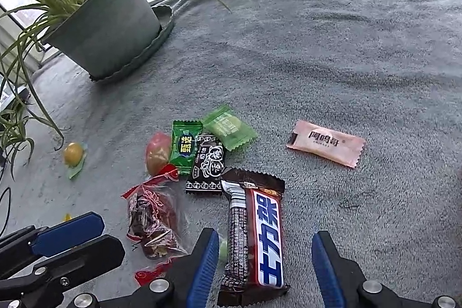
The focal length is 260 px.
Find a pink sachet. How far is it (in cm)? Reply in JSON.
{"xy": [342, 148], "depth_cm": 16.2}
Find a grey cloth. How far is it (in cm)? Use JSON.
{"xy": [405, 60], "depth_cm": 17.8}
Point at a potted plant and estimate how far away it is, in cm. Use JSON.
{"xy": [104, 26], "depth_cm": 22.2}
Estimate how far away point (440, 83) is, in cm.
16.0
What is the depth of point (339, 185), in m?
0.15
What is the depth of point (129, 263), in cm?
17.9
